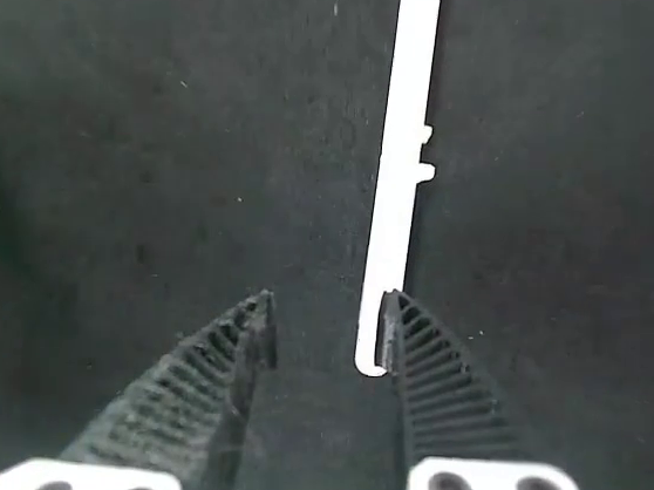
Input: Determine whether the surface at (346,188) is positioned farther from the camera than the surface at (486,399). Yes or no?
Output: Yes
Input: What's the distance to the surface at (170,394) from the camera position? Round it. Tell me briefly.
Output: That's 10 centimetres.
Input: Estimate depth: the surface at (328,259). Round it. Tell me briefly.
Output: Roughly 18 centimetres.
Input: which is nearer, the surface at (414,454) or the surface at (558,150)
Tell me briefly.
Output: Pretty sure it's the surface at (414,454).
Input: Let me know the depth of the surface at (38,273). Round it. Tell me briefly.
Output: 18 centimetres from the camera.
